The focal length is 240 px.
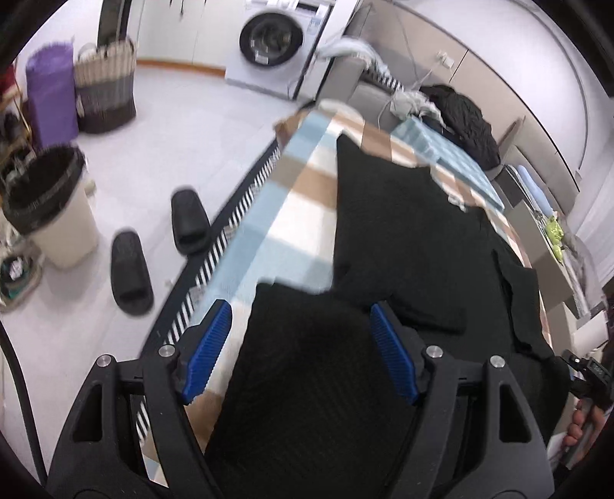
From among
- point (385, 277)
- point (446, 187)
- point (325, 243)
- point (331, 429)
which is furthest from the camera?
point (446, 187)

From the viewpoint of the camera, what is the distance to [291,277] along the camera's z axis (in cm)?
20.2

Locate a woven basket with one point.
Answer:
(105, 91)

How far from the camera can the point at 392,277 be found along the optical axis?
20.6cm

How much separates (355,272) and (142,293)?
654mm

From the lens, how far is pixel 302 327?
0.499ft

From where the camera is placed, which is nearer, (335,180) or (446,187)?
(335,180)

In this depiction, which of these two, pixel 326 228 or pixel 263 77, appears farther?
pixel 263 77

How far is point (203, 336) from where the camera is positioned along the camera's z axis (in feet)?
0.27

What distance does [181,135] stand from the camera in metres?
1.11

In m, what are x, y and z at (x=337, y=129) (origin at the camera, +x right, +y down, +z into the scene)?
(0.073, -0.228, 0.430)

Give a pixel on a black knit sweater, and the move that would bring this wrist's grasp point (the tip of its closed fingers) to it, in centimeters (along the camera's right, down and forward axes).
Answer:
(415, 245), offset (13.0, -3.3, 11.7)

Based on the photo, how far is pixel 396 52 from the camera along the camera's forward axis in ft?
5.06

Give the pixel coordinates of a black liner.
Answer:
(50, 200)

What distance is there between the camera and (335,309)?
0.16 m

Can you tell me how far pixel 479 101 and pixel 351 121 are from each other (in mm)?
2622

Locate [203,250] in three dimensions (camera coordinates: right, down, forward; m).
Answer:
(-0.325, 0.020, 0.754)

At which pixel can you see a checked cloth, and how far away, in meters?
(291, 214), 0.248 meters

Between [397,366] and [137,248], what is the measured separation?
2.665ft

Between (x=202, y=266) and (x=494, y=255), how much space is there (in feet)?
2.57

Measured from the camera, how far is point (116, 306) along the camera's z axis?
548mm
